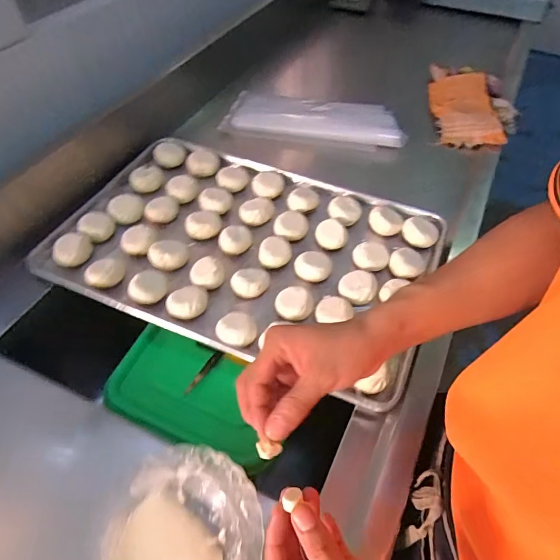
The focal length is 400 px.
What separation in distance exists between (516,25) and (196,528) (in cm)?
202.6

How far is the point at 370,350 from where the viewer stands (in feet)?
1.032

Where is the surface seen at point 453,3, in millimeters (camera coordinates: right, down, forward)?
(651, -1033, 1581)

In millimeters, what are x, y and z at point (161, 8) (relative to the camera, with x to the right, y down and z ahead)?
(-298, -681, 1070)

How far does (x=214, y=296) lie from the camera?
2.054 ft

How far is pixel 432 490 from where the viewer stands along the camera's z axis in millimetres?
403

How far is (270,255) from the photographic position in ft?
2.159

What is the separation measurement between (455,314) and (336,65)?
58.39 inches

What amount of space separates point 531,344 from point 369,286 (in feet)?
1.140

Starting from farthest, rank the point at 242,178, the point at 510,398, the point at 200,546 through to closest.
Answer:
the point at 242,178 > the point at 200,546 > the point at 510,398

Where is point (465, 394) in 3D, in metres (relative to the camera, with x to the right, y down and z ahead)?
(0.159, 0.099, 0.337)

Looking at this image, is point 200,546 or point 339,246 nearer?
point 200,546

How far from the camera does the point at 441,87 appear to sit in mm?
1105

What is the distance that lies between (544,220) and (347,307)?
0.940ft

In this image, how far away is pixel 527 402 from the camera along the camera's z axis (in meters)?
0.269

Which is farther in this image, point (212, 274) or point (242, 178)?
point (242, 178)

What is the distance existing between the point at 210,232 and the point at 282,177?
0.190 metres

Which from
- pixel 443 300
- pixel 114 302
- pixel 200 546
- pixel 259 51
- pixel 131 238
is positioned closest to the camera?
pixel 443 300

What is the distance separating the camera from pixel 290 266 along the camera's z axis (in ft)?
2.179

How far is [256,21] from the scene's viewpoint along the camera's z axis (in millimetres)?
1187

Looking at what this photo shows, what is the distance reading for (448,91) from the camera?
1.095 meters

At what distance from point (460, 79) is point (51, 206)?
3.431 ft

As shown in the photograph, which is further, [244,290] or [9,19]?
[9,19]
